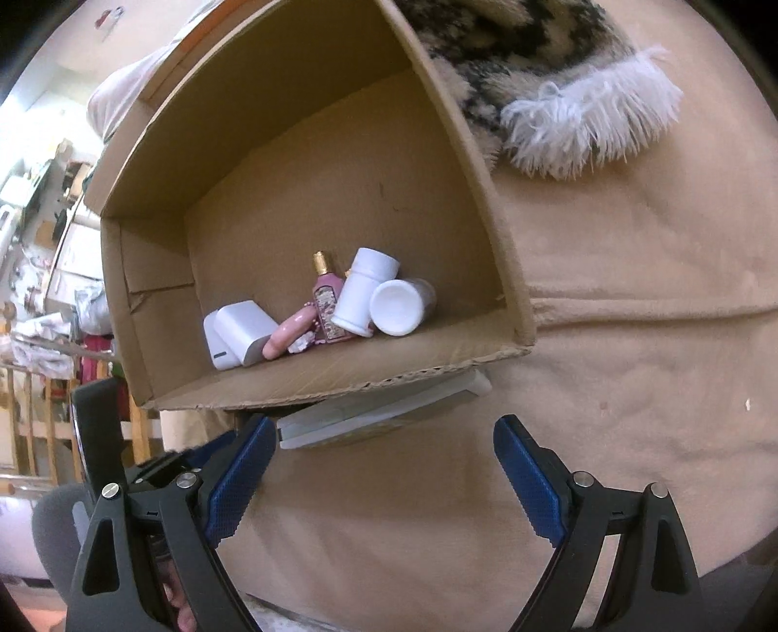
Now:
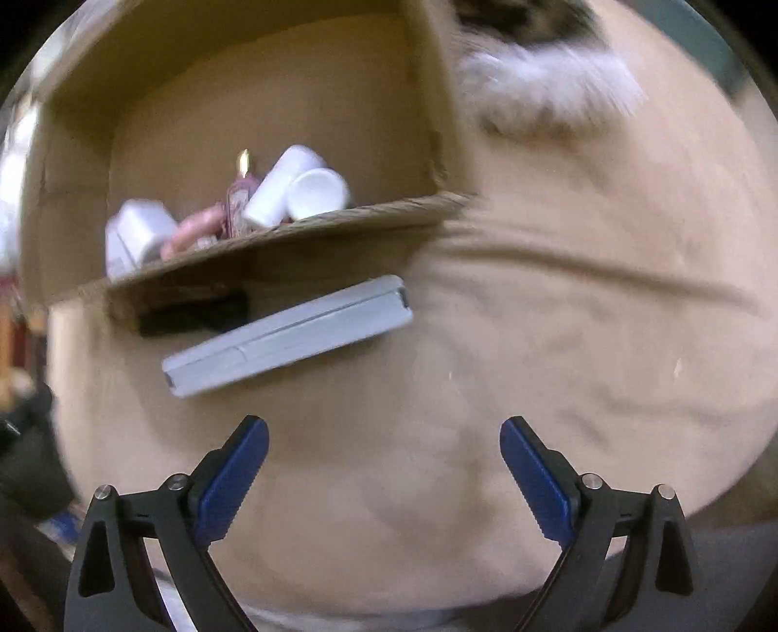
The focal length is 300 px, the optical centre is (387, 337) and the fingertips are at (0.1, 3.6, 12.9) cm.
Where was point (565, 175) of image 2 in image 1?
[625, 213]
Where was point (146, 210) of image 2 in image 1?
[241, 314]
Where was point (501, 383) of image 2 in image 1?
[578, 452]
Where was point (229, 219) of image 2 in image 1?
[320, 316]
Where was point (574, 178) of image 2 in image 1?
[635, 215]
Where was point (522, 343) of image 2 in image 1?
[599, 412]
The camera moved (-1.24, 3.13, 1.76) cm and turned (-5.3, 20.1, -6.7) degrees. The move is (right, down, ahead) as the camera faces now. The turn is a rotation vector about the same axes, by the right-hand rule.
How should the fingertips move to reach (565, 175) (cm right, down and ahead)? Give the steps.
Match in image 1: (625, 213)
Lens distortion: too large to triangulate
Estimated depth ~ 14.6 cm
Right of the camera ~ 11.4 cm
Down from the camera ~ -10.4 cm
From the fingertips = (right, down, depth) - fingertips = (11.4, -10.4, 14.6) - (0.1, 3.6, 12.9) = (11.3, -14.0, 1.7) cm
Between the fingers? no
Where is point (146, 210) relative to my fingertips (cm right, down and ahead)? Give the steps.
Match in image 1: (241, 314)
Lens distortion: too large to triangulate
Estimated depth ~ 13.6 cm
Right of the camera ~ -15.8 cm
Down from the camera ~ -8.3 cm
From the fingertips = (right, down, depth) - fingertips = (-15.8, -8.3, 13.6) - (0.1, 3.6, 12.9) = (-15.9, -11.9, 0.7) cm
Between the fingers? no
